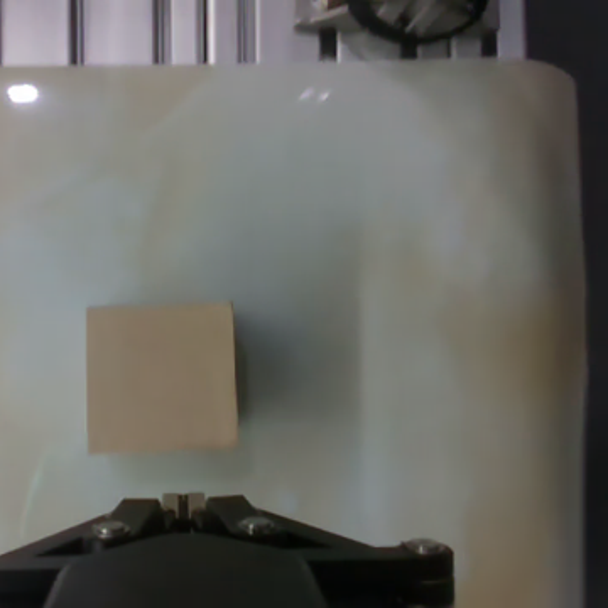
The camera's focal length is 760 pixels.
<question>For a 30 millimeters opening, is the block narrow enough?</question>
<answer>No.</answer>
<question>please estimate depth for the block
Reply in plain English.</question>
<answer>I'd estimate 300 millimeters.</answer>
